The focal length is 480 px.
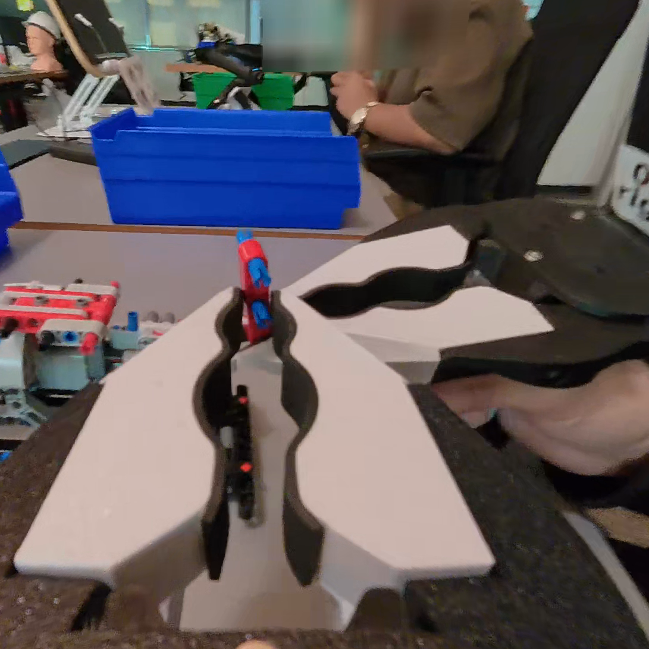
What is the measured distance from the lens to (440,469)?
0.265ft

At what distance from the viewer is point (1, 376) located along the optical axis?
6.73 inches

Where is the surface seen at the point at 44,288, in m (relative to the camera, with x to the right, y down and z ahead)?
(-0.122, -0.015, 0.191)

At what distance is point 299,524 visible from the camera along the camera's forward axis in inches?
2.79

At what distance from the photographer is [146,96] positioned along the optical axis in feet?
3.499

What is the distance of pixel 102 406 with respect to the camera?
0.278ft

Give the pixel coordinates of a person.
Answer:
(448, 70)

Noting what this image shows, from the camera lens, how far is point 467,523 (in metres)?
0.072

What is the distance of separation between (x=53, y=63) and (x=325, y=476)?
14.215 feet

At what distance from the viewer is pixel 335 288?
175 mm

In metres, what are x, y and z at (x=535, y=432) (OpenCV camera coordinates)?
(0.084, 0.046, 0.211)

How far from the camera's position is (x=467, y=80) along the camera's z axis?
87.8cm
